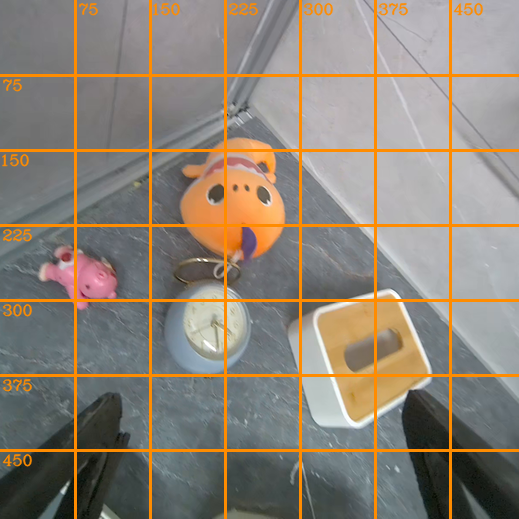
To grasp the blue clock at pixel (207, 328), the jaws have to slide left.
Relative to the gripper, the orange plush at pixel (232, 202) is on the left.
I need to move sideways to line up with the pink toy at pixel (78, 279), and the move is 170 mm left.
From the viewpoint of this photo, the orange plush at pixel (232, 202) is 311 mm away.
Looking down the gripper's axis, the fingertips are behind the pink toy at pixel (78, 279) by 165 mm.
